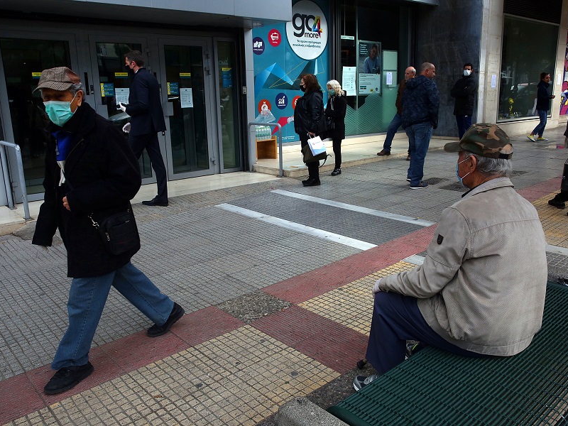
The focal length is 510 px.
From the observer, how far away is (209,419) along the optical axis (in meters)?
2.78

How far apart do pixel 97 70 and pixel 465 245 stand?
729 cm

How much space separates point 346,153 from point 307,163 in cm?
365

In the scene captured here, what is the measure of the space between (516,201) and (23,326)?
3615 mm

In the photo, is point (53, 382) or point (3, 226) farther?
point (3, 226)

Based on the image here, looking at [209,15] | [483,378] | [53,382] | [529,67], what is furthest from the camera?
[529,67]

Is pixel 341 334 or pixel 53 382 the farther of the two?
pixel 341 334

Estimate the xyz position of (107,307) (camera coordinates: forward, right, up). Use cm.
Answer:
(430, -149, -79)

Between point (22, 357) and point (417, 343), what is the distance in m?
2.65

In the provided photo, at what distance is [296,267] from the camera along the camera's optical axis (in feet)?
16.6

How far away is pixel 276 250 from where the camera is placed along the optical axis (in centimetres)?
559

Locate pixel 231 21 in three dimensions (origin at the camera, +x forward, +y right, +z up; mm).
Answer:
(8691, -892, 3276)

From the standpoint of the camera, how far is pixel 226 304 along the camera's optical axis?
166 inches

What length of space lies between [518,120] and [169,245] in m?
14.1

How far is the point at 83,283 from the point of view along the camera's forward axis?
3075mm

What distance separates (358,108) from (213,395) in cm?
1138

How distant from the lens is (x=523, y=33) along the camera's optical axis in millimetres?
15723

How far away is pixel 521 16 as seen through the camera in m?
15.3

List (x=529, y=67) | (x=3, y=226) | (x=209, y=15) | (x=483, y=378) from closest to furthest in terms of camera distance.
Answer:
(x=483, y=378)
(x=3, y=226)
(x=209, y=15)
(x=529, y=67)

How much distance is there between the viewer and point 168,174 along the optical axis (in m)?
9.25

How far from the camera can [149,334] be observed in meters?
3.74

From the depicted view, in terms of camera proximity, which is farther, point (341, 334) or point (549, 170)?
point (549, 170)

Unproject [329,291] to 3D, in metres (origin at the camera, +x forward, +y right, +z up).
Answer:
(4.43, 0.40, -0.69)
